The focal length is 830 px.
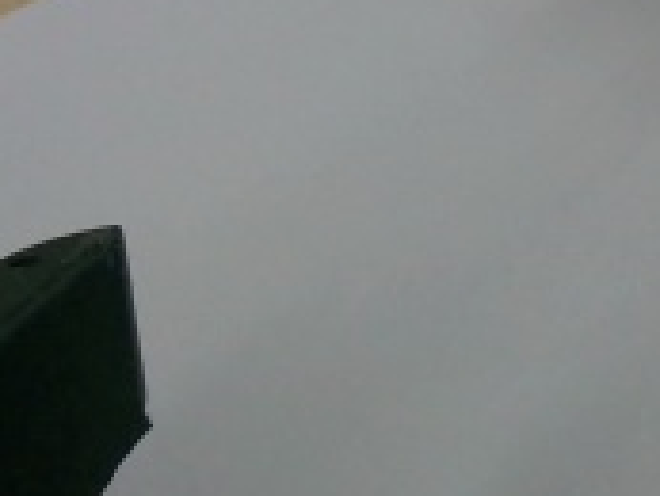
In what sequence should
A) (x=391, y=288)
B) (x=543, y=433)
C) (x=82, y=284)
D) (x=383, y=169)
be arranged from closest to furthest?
(x=82, y=284) < (x=543, y=433) < (x=391, y=288) < (x=383, y=169)

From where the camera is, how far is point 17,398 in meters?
0.078

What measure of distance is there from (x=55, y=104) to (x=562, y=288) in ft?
0.712

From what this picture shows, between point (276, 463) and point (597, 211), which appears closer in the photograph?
point (276, 463)

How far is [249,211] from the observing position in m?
0.290

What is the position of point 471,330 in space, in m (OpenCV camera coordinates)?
(0.042, 0.024, 0.241)

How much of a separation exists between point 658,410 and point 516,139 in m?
0.119

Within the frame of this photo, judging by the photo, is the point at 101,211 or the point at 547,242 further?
the point at 101,211

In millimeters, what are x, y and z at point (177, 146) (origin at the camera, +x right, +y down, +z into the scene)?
(-55, -38, 319)

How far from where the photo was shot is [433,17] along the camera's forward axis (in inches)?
14.17

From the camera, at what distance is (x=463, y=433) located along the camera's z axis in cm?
21.9

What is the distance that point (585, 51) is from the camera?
1.073 ft

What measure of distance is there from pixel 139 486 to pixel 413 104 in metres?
0.168

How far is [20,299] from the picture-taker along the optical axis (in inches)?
3.19

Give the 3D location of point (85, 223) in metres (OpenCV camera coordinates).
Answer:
(-0.080, -0.009, 0.296)

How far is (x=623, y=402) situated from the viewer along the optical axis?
21.7cm

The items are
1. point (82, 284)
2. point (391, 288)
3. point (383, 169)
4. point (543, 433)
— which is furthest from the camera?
point (383, 169)

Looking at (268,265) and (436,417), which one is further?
(268,265)

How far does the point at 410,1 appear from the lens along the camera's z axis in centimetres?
37.1

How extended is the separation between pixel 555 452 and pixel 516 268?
63mm

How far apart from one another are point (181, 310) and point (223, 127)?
8.9 centimetres

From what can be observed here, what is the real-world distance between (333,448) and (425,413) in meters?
0.026

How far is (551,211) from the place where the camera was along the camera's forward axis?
0.882 feet
